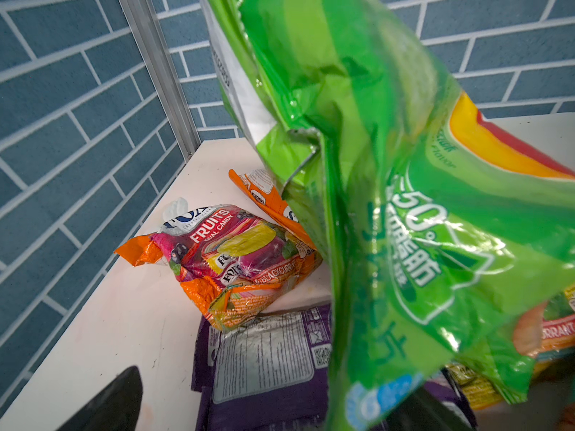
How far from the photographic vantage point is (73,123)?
0.27 meters

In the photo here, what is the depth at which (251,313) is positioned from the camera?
15.9 centimetres

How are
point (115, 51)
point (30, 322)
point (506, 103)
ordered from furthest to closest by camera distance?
point (506, 103) → point (115, 51) → point (30, 322)

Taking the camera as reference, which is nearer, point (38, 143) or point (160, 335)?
point (160, 335)

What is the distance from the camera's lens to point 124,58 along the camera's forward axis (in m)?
0.34

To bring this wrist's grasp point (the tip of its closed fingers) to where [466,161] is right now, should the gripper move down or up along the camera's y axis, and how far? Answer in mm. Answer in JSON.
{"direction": "up", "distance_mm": 77}

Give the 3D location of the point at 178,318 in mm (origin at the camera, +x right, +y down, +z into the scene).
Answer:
(-98, 86, 201)

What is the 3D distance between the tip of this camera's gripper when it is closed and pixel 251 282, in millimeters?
82

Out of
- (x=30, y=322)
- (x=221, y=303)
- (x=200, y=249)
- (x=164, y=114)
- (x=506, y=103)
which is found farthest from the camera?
(x=164, y=114)

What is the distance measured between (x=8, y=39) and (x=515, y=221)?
15.52 inches

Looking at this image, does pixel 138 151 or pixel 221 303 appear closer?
pixel 221 303

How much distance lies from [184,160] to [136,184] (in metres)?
0.13

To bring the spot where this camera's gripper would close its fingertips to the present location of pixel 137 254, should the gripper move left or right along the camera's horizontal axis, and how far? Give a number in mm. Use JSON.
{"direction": "left", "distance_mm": 110}

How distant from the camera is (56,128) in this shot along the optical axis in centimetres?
25.3

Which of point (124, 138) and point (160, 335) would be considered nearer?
point (160, 335)

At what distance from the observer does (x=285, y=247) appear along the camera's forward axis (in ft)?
0.64

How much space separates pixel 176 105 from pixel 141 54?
8.1cm

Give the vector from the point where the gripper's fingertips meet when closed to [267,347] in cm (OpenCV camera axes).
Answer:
(-0.1, 1.8, 5.4)

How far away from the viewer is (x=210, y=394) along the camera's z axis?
0.12 metres

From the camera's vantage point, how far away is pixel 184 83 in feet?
1.39

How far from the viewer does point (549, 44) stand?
338 millimetres

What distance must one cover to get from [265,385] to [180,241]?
0.386ft

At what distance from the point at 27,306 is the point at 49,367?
0.08 meters

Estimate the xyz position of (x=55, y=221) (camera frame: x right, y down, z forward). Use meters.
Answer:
(-0.266, 0.006, 0.246)

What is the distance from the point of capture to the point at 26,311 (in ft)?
0.70

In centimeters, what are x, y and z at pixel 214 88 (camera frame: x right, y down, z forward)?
(-12.9, -20.1, 41.9)

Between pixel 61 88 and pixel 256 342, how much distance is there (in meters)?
0.34
